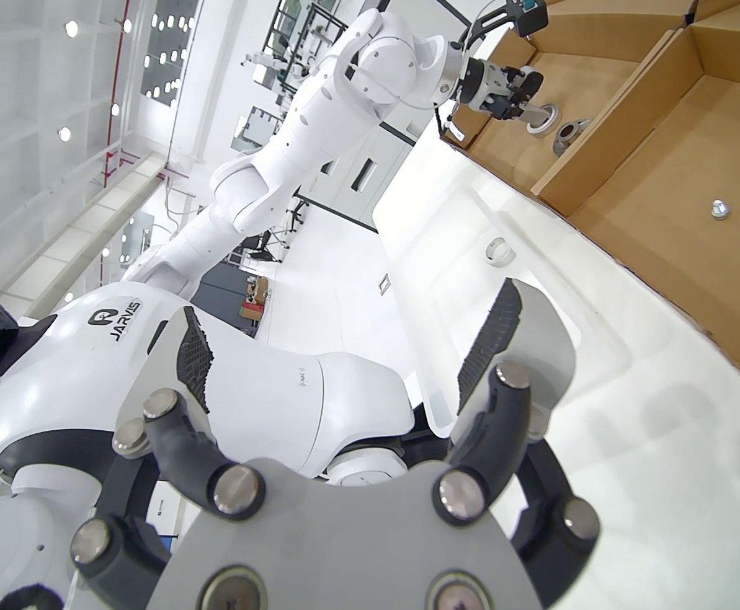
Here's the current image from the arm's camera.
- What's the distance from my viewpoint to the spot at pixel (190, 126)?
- 506.7 cm
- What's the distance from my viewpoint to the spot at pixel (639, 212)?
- 31.3 cm
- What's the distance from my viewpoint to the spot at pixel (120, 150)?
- 491.9 cm
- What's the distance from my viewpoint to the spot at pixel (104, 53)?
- 381.0 cm
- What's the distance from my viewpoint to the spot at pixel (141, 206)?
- 497.8 cm
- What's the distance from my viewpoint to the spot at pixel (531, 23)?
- 32.6 cm
